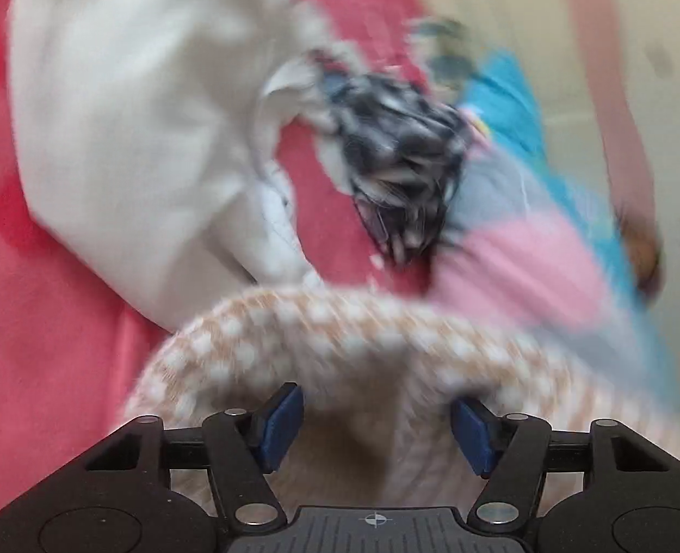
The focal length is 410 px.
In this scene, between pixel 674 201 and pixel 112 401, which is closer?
pixel 112 401

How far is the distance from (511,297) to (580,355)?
0.105 meters

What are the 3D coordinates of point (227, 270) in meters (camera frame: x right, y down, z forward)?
(-0.051, -0.003, 0.180)

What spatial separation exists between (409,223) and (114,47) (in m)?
0.353

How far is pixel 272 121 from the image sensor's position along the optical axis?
27.3 centimetres

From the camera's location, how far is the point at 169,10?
0.518ft

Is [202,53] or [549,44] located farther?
[549,44]

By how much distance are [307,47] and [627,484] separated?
1.368 ft

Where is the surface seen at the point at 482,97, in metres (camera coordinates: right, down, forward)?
(0.239, -0.313, 0.628)

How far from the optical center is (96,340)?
0.152m

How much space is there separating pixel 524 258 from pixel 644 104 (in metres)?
0.929

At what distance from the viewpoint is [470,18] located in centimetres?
86.9

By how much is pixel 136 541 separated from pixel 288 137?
0.303 meters

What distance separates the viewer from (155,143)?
0.159 metres

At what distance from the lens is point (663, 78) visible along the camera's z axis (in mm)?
806

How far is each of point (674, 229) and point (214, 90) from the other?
1.468m

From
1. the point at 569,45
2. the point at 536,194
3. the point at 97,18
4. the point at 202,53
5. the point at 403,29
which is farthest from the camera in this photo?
the point at 569,45

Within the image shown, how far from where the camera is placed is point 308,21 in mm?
380

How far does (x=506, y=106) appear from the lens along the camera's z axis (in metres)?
0.617

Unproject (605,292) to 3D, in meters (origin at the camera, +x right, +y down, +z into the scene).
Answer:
(0.321, 0.015, 0.422)

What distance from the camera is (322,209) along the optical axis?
348 millimetres

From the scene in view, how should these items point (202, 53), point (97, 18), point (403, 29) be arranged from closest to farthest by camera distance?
point (97, 18) → point (202, 53) → point (403, 29)

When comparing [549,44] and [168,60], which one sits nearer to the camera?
[168,60]
